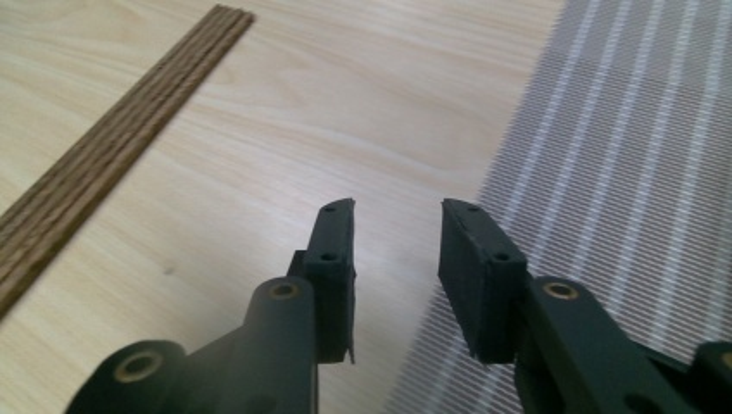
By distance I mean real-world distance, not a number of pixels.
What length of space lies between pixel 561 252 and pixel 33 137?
242 millimetres

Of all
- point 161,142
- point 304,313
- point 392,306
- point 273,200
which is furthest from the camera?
point 161,142

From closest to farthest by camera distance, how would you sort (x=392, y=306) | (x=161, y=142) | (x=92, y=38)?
(x=392, y=306) < (x=161, y=142) < (x=92, y=38)

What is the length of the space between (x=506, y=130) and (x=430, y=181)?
0.039 m

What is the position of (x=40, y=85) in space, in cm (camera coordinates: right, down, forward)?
(-17.5, -6.5, 20.1)

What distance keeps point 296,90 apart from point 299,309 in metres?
0.135

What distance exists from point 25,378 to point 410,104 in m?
0.176

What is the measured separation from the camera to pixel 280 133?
0.541 feet

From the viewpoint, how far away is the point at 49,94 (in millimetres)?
196

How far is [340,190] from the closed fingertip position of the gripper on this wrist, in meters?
0.043

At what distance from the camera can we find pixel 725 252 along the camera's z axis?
0.391 ft

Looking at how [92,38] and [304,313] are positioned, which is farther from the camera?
[92,38]

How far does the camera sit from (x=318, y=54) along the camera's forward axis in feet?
0.605

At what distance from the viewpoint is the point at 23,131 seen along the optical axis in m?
0.186

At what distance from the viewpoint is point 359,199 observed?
14.6cm

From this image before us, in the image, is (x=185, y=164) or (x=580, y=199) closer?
(x=580, y=199)

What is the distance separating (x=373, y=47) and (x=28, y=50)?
202 mm

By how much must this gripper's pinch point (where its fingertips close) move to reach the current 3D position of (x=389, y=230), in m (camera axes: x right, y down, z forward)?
(0.000, 0.002, 0.026)

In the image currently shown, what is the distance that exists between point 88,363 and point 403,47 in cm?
18.1

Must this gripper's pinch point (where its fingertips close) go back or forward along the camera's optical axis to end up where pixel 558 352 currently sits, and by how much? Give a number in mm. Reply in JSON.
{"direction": "back", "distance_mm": 56}

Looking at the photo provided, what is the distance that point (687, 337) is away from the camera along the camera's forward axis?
11.0 cm

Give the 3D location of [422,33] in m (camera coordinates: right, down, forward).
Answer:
(0.028, -0.084, 0.182)

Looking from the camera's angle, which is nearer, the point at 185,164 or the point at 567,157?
the point at 567,157

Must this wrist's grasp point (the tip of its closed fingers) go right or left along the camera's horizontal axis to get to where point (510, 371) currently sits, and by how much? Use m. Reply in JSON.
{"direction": "right", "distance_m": 0.035}

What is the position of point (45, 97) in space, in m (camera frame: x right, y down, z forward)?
(-0.168, -0.057, 0.195)

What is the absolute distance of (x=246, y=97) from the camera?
0.177m

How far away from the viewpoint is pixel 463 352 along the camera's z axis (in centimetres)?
11.6
